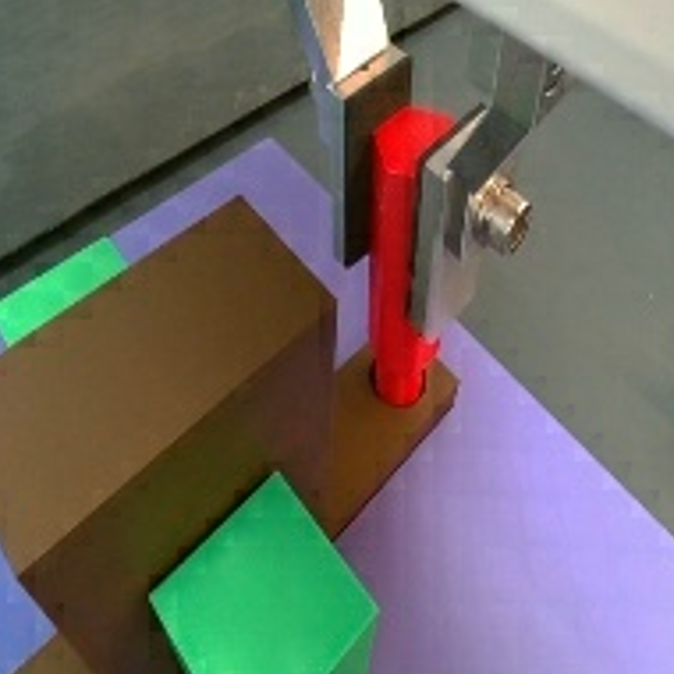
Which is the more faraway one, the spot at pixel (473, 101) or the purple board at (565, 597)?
Probably the spot at pixel (473, 101).
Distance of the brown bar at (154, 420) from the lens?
Maybe 88 mm.
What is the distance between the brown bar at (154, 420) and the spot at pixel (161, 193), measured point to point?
About 256 mm apart.
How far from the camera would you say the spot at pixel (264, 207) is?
Estimated at 237 mm.
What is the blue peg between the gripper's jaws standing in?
The peg is red, and it's in a hole in a brown base.
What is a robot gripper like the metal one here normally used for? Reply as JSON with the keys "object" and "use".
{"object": "robot gripper", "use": "grasping and holding objects"}
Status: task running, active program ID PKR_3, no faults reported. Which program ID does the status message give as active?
PKR_3
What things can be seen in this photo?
A metal gripper, a red peg, a brown block with a holed base, green blocks and a purple board on a grey surface.
